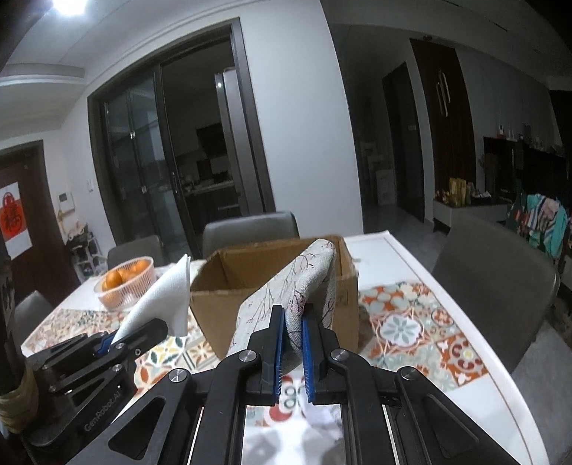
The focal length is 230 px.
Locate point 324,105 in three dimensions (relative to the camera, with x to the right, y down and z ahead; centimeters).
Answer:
(24.3, -82.4, 130.7)

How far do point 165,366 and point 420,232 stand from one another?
271.7 cm

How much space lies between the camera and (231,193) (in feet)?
11.446

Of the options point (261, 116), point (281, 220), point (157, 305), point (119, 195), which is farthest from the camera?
point (119, 195)

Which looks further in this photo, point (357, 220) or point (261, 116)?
point (357, 220)

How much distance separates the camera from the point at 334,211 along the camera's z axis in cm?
154.5

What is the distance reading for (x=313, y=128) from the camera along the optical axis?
136.5 cm

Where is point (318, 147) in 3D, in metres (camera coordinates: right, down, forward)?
(0.204, -0.551, 1.407)

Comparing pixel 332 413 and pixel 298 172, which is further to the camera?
pixel 298 172

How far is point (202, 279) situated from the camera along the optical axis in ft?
1.131

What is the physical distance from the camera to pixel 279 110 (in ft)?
4.373

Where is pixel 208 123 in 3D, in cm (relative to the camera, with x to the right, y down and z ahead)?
(-126.2, -180.4, 330.3)

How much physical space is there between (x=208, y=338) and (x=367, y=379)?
31.3cm

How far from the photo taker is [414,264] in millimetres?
505

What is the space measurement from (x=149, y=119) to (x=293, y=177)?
1.295 meters

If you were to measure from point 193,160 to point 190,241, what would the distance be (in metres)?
2.360

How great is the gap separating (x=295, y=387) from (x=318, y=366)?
268mm

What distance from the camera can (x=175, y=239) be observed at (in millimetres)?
1829

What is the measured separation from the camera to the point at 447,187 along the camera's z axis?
2.089m

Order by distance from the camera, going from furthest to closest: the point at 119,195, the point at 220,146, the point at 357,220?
1. the point at 220,146
2. the point at 119,195
3. the point at 357,220

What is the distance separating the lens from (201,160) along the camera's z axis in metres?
3.576

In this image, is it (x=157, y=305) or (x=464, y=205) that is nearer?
(x=157, y=305)

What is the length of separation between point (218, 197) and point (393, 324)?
3.496m
